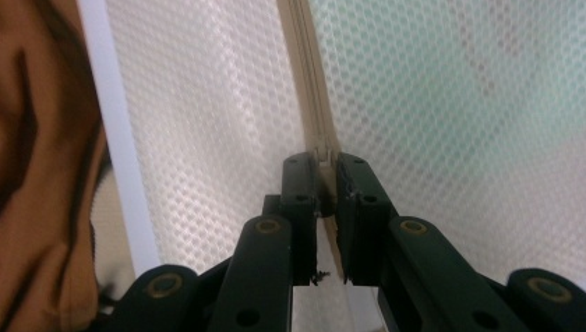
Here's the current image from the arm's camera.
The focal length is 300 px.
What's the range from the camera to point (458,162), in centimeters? 13.4 centimeters
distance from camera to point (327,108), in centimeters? 11.9 centimeters
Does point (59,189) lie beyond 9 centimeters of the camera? yes
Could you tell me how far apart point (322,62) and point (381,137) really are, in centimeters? 4.2 centimeters
